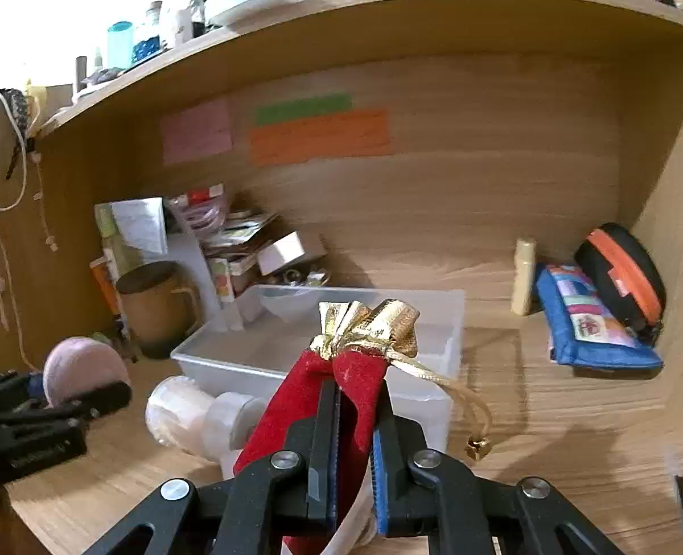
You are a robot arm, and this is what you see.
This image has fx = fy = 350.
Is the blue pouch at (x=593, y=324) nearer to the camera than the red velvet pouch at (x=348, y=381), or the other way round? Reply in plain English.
the red velvet pouch
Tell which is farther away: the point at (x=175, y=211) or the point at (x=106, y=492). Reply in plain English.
The more distant is the point at (x=175, y=211).
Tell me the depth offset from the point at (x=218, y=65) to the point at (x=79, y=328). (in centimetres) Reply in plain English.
The gap is 13.7 centimetres.
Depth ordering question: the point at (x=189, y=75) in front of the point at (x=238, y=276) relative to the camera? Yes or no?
yes
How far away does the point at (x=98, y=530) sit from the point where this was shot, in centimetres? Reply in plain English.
Roughly 18.3 centimetres.
